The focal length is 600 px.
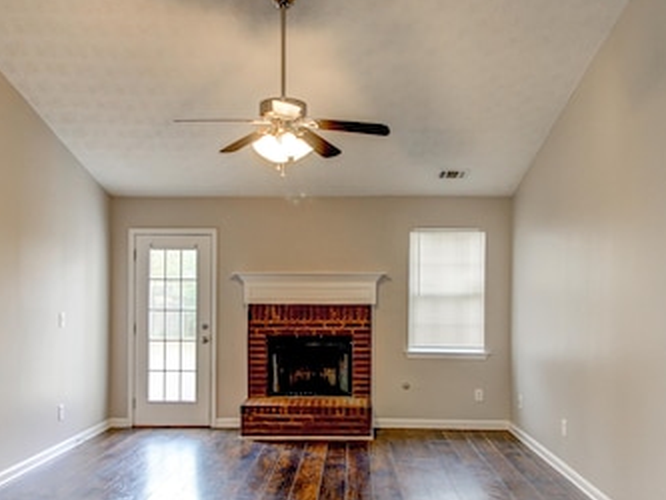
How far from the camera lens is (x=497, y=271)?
251 inches

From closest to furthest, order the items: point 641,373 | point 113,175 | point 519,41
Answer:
point 641,373
point 519,41
point 113,175

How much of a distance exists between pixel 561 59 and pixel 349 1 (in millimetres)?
1589

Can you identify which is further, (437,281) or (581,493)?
(437,281)

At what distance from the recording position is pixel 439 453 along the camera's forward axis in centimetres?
528

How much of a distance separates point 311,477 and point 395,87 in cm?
306

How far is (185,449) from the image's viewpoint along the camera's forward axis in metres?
5.40

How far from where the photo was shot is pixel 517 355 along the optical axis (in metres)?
6.03

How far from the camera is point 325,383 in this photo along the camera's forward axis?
20.9 ft

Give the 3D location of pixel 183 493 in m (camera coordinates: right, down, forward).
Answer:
(-1.06, 1.71, 4.14)

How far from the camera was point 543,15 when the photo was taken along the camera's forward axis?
3.97 meters

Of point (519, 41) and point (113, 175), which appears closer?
point (519, 41)

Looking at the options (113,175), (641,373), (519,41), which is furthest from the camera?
(113,175)

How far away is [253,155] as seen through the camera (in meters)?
5.63

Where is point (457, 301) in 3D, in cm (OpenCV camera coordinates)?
(130, 55, 642)

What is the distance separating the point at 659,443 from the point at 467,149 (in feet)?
9.86

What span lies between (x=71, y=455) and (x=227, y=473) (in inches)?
58.2

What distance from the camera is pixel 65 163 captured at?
5368 mm

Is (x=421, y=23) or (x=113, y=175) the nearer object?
(x=421, y=23)

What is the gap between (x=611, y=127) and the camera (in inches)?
159

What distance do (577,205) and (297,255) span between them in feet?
9.37

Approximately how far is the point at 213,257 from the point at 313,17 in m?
3.08

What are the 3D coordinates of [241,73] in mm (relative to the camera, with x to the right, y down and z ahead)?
(-687, -1300, 4494)
